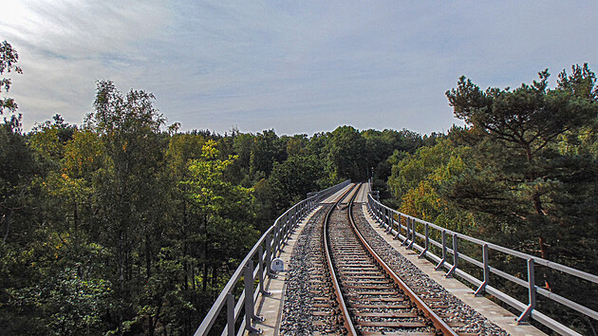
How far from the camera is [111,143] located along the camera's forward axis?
19.2m

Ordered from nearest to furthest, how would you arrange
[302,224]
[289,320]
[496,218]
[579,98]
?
[289,320]
[579,98]
[496,218]
[302,224]

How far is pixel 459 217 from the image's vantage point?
32.8 metres

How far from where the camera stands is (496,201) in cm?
1608

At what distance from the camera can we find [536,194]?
14.0 metres

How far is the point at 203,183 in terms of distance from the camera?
26.7 metres

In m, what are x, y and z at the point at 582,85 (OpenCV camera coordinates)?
(16.76, -4.86, 20.89)

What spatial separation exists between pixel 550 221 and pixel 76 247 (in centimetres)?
2141

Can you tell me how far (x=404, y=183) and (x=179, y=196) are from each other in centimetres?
4805

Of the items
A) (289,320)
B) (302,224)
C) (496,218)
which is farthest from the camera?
(302,224)

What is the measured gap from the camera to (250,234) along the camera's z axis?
1121 inches

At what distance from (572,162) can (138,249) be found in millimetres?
23242

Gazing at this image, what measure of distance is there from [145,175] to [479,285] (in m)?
17.7

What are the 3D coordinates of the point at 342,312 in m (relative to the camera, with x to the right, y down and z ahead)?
(0.77, 2.58, 6.29)

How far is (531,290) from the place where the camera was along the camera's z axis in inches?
218

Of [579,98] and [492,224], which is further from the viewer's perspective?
[492,224]

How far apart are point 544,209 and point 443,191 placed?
4.01 metres

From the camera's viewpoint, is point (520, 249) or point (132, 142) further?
point (132, 142)

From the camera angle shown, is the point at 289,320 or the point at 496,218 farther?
the point at 496,218

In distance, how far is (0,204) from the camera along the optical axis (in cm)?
1296

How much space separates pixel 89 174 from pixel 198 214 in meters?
7.66

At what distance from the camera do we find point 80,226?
66.5ft

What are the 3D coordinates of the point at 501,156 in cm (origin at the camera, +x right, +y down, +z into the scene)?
(871, -51, 1518)
